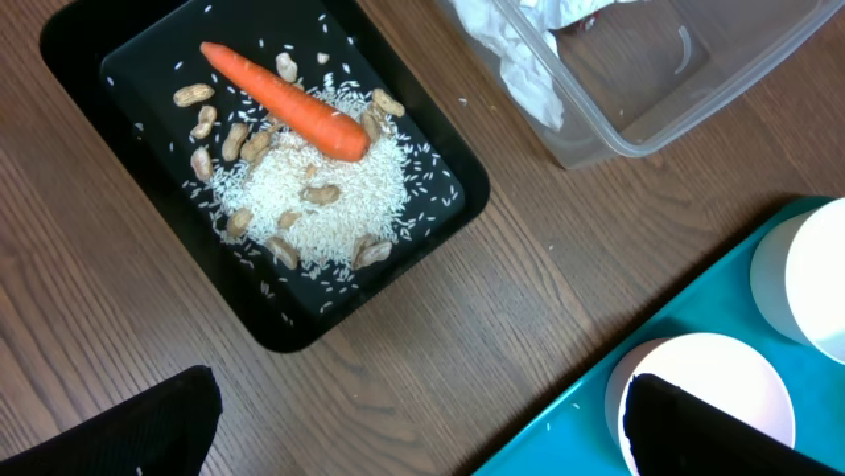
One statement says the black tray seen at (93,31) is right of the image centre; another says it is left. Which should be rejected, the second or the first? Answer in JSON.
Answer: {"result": "the first"}
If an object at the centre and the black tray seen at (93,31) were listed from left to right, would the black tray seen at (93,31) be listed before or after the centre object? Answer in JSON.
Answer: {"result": "before"}
